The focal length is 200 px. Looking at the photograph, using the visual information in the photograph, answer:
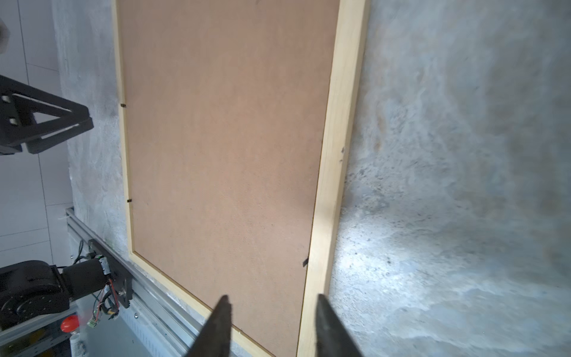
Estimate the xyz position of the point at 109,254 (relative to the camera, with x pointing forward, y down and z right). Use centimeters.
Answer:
(43.2, 12.5, -35.8)

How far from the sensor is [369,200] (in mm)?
139

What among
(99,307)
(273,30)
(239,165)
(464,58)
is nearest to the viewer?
(464,58)

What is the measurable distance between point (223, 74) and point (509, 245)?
23.7 centimetres

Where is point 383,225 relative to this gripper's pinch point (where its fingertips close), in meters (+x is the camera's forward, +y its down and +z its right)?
(0.041, -0.029, 0.075)

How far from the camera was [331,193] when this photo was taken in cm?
14.2

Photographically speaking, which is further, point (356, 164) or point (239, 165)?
point (239, 165)

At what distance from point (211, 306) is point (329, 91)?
0.846ft

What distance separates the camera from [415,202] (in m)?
0.12

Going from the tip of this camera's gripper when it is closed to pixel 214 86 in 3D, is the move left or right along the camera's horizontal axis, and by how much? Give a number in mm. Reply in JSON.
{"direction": "left", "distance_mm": 61}

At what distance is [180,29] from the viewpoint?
21.7 centimetres

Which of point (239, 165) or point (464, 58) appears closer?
point (464, 58)

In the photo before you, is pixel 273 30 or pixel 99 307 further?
pixel 99 307

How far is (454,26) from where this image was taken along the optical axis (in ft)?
0.35

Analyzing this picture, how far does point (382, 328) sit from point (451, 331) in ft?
0.13

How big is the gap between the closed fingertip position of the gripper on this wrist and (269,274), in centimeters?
9.9

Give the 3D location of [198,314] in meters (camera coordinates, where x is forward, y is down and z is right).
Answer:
(0.267, 0.152, -0.102)

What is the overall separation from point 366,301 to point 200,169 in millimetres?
201

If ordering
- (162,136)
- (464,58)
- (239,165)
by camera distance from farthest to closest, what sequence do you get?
(162,136) → (239,165) → (464,58)

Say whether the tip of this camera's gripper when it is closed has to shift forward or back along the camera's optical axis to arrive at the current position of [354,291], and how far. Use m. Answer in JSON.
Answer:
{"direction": "forward", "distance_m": 0.058}

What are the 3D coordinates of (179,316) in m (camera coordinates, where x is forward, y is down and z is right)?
(0.300, 0.173, -0.144)

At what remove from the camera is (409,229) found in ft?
0.42

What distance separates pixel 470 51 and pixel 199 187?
0.24m

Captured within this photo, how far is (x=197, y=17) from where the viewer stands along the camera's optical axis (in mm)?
203

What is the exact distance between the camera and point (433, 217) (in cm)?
12.0

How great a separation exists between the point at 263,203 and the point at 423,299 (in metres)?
0.13

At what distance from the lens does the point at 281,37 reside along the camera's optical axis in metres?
0.16
